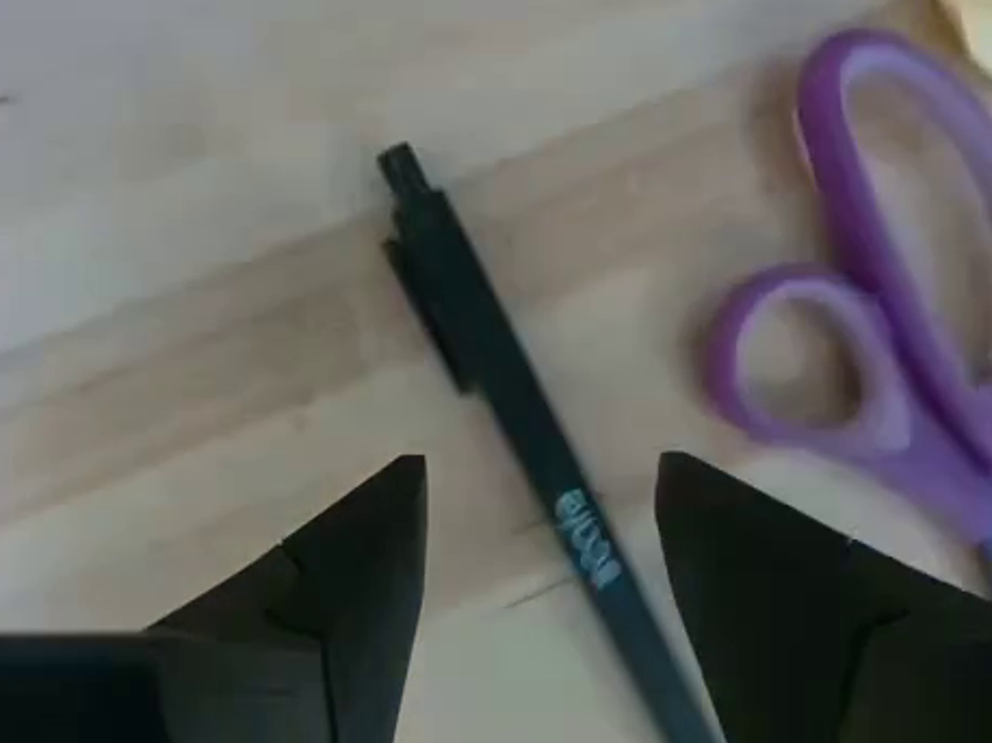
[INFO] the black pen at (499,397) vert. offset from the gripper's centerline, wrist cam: 0.8 centimetres up
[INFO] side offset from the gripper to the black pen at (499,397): 0.9 centimetres left
